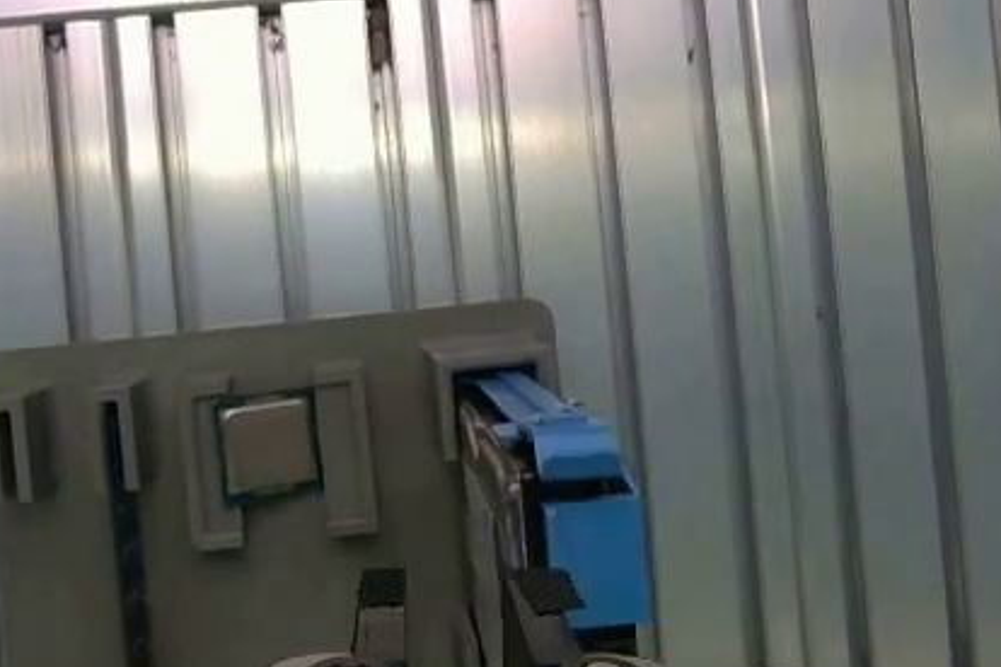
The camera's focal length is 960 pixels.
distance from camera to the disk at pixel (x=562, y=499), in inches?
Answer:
7.8 inches
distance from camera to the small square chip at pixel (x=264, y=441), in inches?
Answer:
13.2 inches
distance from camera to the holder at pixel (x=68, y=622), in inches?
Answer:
13.4 inches
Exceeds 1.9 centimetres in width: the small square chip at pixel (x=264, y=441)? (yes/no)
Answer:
yes
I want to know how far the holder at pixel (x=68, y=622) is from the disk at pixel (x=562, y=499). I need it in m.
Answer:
0.224 metres
